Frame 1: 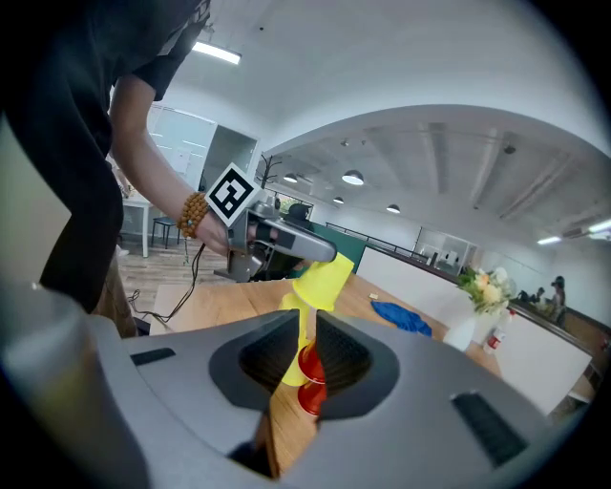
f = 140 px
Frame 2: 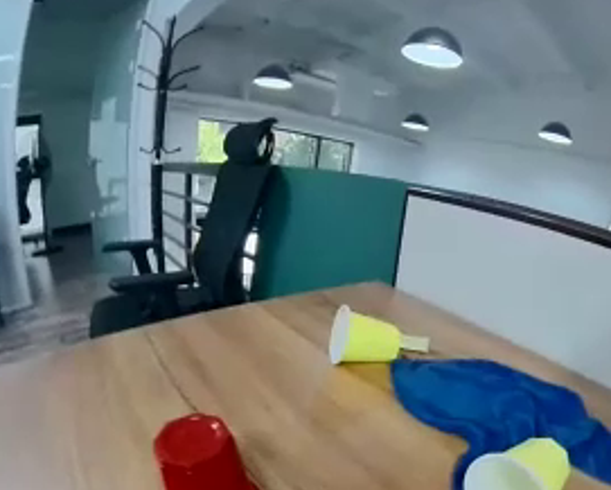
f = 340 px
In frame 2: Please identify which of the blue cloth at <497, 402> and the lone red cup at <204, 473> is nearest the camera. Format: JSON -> {"estimate": "lone red cup"}
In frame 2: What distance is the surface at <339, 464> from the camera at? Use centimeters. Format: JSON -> {"estimate_cm": 25}
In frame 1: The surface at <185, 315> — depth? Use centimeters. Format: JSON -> {"estimate_cm": 26}
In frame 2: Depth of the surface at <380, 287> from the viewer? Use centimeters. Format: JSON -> {"estimate_cm": 72}
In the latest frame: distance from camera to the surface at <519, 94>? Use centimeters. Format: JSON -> {"estimate_cm": 497}
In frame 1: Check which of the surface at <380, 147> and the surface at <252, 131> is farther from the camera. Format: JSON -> {"estimate": "surface at <380, 147>"}
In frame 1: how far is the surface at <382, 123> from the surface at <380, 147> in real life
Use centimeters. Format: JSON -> {"estimate_cm": 279}
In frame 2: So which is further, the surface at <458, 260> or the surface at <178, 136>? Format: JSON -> {"estimate": "surface at <178, 136>"}
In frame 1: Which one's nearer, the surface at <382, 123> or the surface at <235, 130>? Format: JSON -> {"estimate": "surface at <382, 123>"}
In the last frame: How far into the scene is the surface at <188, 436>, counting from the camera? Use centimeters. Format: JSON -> {"estimate_cm": 19}
